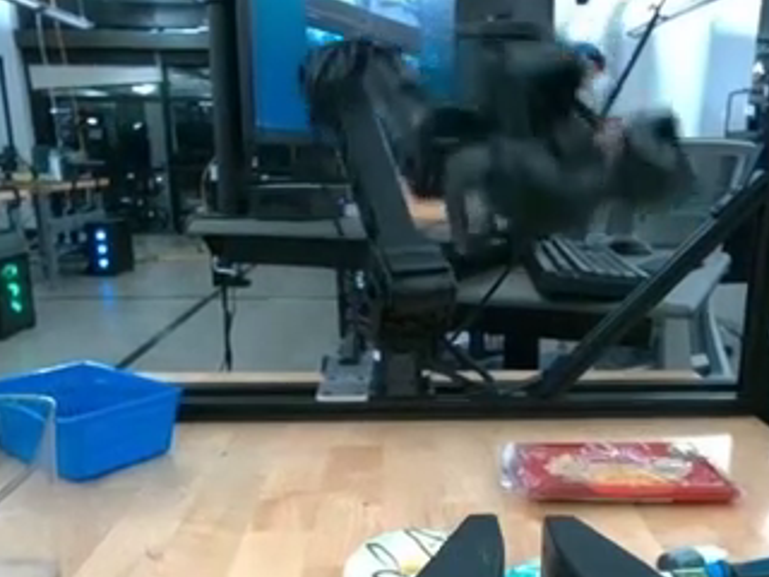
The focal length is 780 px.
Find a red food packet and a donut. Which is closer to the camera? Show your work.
Red food packet: pixel (553, 470), depth ≈ 60.0 cm
Donut: pixel (388, 561), depth ≈ 45.8 cm
Compare the depths: 45.8 < 60.0
Answer: donut
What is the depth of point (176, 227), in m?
5.112
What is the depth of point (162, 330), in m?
4.137
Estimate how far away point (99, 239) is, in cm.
512.9
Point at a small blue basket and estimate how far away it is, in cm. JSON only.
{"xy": [116, 407], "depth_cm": 60.6}
